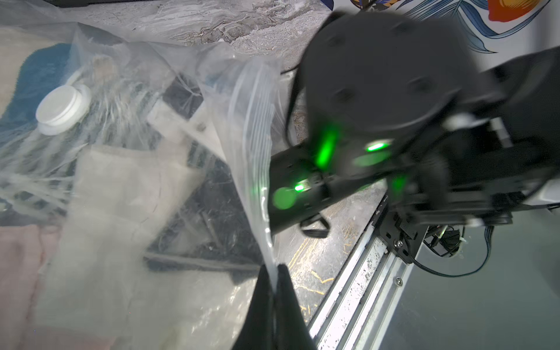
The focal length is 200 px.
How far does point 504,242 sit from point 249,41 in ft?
1.99

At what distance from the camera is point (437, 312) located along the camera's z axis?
29.6cm

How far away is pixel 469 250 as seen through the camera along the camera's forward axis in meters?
0.35

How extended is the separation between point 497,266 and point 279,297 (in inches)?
19.59

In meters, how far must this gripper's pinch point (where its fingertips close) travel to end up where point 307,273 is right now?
0.20

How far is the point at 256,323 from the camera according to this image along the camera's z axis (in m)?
0.06

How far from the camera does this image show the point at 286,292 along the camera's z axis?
7.4cm

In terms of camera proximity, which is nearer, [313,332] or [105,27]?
[313,332]

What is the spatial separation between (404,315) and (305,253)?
16.7 cm

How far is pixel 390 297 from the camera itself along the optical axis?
0.941ft

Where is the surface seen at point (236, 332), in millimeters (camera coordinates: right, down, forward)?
(-47, 182, 229)

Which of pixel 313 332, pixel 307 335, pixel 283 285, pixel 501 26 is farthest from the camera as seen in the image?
pixel 501 26

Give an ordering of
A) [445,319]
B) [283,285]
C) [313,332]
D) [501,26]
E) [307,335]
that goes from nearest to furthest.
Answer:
[307,335]
[283,285]
[313,332]
[445,319]
[501,26]

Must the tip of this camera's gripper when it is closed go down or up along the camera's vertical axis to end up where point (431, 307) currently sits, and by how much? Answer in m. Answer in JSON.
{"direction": "down", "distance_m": 0.150}

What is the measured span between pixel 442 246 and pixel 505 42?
0.39 meters

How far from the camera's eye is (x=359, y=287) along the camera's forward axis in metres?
0.28

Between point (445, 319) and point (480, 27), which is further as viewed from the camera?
point (480, 27)

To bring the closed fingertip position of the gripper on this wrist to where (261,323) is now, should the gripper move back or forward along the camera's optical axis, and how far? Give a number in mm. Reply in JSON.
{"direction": "back", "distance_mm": 34}

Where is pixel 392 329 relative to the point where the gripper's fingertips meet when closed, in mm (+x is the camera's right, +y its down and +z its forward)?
(162, 162, 178)

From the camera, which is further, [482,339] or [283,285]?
[482,339]

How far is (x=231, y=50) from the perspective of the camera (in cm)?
36.1

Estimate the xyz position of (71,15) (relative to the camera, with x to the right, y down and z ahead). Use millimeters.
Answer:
(-324, -224, 308)

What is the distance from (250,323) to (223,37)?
0.42 m

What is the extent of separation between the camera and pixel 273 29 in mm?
409

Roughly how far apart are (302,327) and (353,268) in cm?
27.0

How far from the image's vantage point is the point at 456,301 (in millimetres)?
310

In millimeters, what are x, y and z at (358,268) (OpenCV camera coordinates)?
(122, 141, 292)
